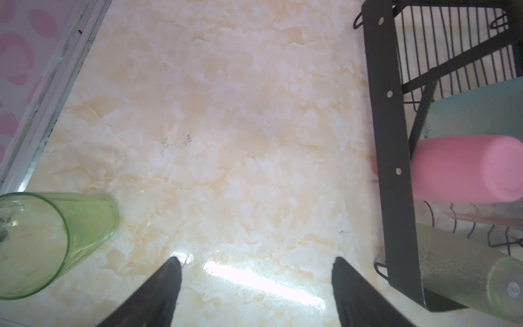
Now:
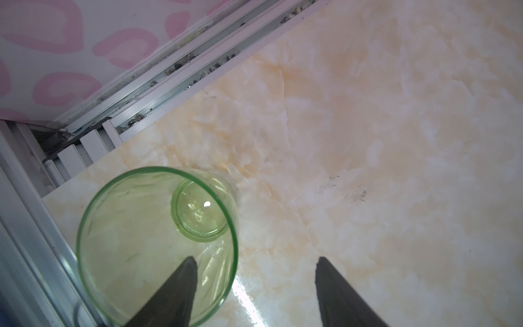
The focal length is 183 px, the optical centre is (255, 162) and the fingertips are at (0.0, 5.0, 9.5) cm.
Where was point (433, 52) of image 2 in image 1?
[170, 34]
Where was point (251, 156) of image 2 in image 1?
[104, 167]
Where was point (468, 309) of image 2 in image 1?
[292, 153]
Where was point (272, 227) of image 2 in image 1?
[148, 198]
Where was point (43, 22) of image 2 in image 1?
out of view
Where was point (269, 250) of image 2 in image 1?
[156, 213]
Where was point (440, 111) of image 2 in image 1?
[197, 61]
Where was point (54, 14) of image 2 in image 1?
out of view
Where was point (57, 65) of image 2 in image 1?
out of view
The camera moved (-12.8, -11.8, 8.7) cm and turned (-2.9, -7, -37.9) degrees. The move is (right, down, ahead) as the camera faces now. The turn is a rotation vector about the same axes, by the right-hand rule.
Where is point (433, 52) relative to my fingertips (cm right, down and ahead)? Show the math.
Match in image 1: (170, 34)
Lens distortion: small
Without the rotation = (170, 34) rotated by (2.9, 7, 37.9) degrees = (291, 4)
Parallax in x = 291 - 433 = -142 px
Pixels from centre = 291 - 255 = 36 px
Depth = (focal length · move right - pixels from centre · move ahead) / parallax = (183 · (-12.8) - 36 · 8.7) / (-142) = (-2342.4 - 313.2) / (-142) = -2655.6 / (-142) = 18.7 cm
Right of the camera ≈ 18.3 cm
Down from the camera ≈ -10.6 cm
Offset = (right, down, depth) - fingertips = (18.3, -10.6, 18.7) - (0.0, 5.0, 9.5) = (18.3, -15.6, 9.2) cm
Would the fingertips close on that exact spot? no
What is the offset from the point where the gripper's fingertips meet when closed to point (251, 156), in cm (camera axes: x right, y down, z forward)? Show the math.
Match in image 1: (104, 167)
Lens distortion: small
Without the rotation = (104, 167) rotated by (2.9, 7, 37.9) degrees = (164, 78)
Parallax in x = 164 - 251 = -87 px
Pixels from centre = 164 - 255 = -91 px
Depth = (focal length · move right - pixels from centre · move ahead) / parallax = (183 · (-12.8) - (-91) · 8.7) / (-87) = (-2342.4 - (-791.7)) / (-87) = -1550.7 / (-87) = 17.8 cm
Right of the camera = (x - centre x) · depth / focal length = (251 - 255) · 17.8 / 183 = -0.4 cm
Down from the camera = (y - centre y) · depth / focal length = (156 - 162) · 17.8 / 183 = -0.6 cm
Offset = (right, down, depth) - fingertips = (-0.4, -0.6, 17.8) - (0.0, 5.0, 9.5) = (-0.4, -5.6, 8.3) cm
Would the fingertips close on that exact spot? no
